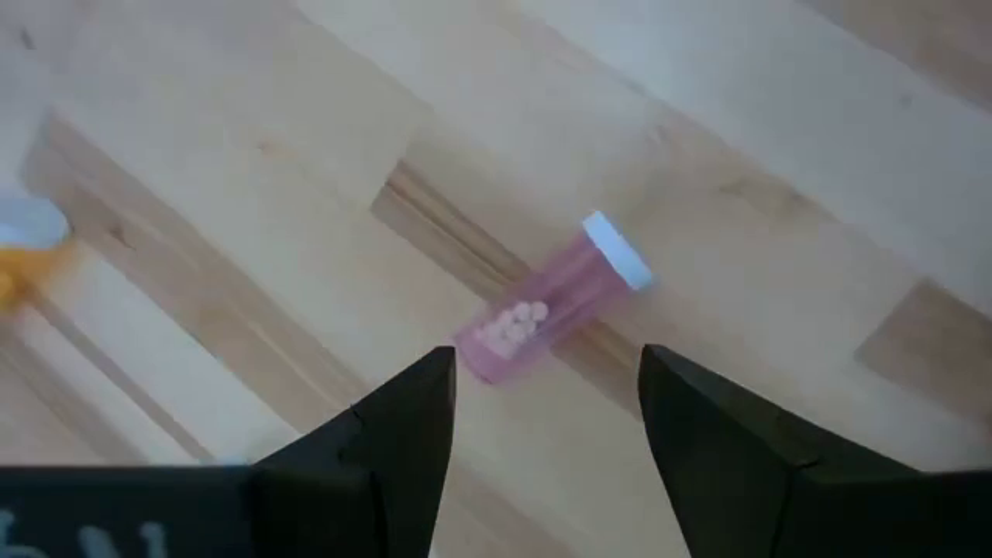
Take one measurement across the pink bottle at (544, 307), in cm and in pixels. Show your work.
Physical size ≈ 7.2 cm
Opposite edges: (468, 368), (629, 241)
Size in the image = √((629 − 468)² + (368 − 241)²) = 205 px
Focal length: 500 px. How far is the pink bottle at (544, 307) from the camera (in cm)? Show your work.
Distance from the camera = focal length × physical size ÷ size in the image = 500 × 7.2 ÷ 205 = 17.6 cm
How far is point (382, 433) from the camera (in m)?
0.067
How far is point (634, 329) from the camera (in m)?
0.167
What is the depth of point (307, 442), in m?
0.065
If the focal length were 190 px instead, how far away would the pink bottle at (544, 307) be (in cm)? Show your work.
Distance from the camera = focal length × physical size ÷ size in the image = 190 × 7.2 ÷ 205 = 6.7 cm
